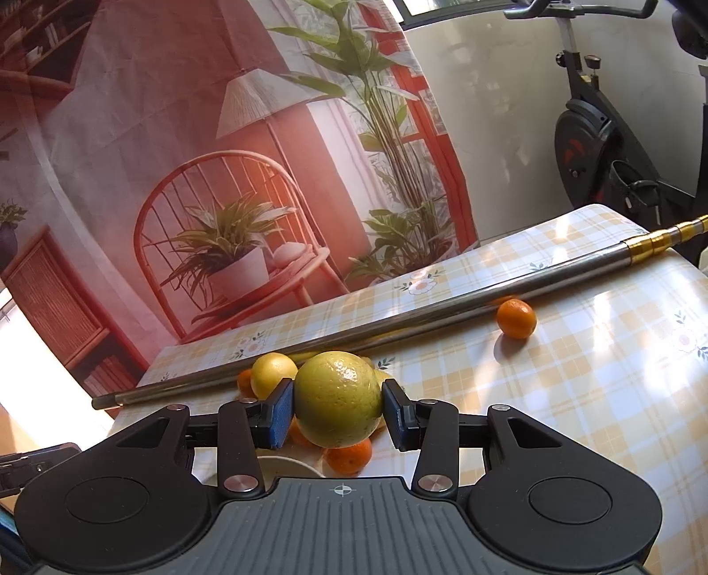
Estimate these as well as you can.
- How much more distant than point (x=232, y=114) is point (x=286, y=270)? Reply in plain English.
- About 0.177 meters further away.
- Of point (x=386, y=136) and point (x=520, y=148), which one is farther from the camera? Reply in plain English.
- Probably point (x=520, y=148).
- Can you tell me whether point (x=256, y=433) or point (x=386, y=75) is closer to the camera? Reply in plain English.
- Pretty sure it's point (x=256, y=433).
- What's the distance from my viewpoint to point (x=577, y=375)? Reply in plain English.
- It's about 0.219 meters away.
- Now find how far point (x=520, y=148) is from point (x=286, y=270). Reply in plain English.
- Just about 1.118 meters.
